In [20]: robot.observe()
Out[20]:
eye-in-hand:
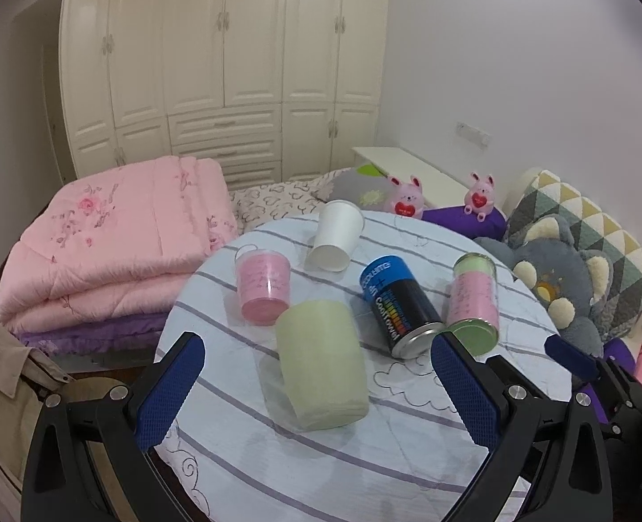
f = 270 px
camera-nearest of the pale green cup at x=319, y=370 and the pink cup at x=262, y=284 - The pale green cup.
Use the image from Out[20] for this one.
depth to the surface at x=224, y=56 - 129.1 cm.
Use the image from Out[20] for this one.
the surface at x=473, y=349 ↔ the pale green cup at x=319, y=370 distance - 18.6 cm.
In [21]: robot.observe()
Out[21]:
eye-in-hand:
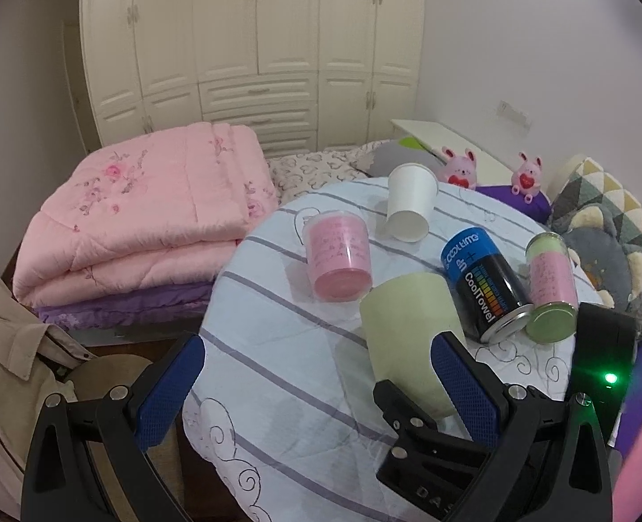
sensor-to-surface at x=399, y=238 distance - 32.5 cm.
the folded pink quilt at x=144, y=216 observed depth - 60.8 cm.
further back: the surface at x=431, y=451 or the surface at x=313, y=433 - The surface at x=313, y=433.
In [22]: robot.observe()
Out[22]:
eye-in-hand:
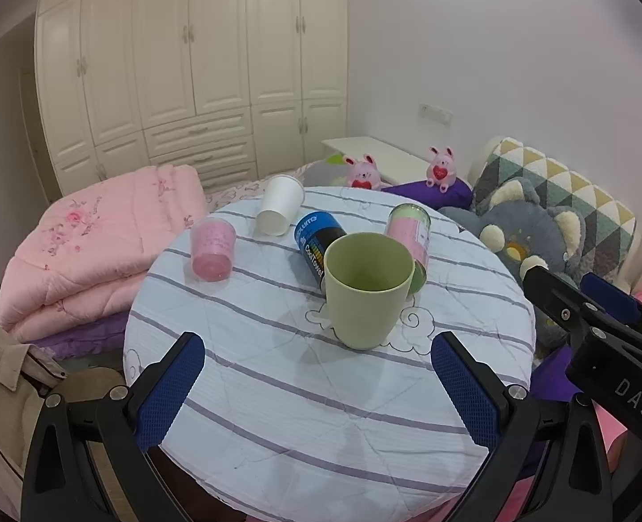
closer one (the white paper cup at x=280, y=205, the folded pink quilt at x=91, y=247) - The white paper cup.
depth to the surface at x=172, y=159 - 162.8 cm.
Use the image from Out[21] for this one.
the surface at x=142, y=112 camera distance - 131.7 cm.
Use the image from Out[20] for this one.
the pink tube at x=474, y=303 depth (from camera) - 26.7 cm.
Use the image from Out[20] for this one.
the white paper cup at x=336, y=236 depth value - 36.0 cm.
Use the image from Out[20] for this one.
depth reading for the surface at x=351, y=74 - 164.1 cm.
